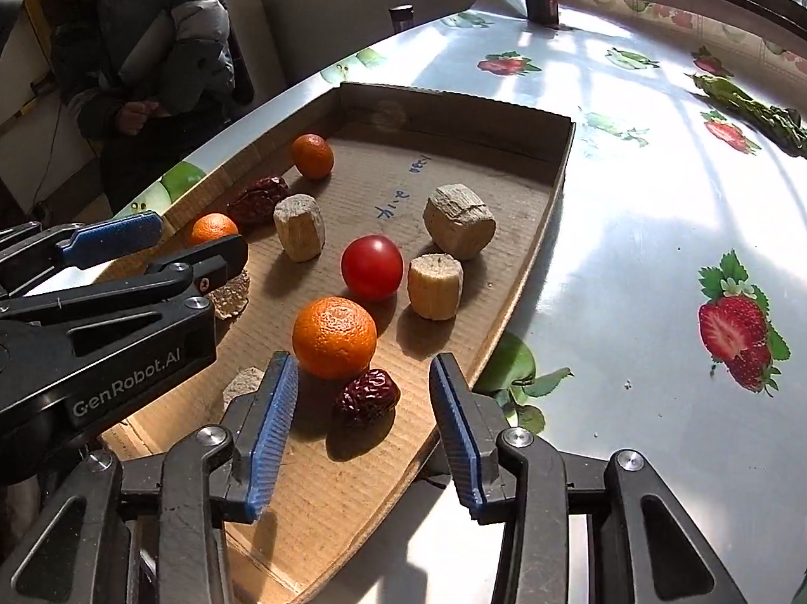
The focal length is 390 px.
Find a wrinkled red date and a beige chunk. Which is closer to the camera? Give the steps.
Wrinkled red date: pixel (367, 396), depth ≈ 14.3 cm
Beige chunk: pixel (459, 221), depth ≈ 17.8 cm
Comparison: 14.3 < 17.8
Answer: wrinkled red date
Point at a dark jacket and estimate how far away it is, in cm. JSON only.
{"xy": [153, 36], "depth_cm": 75.3}
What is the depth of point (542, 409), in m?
0.141
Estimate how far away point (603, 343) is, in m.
0.153
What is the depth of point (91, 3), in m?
0.670
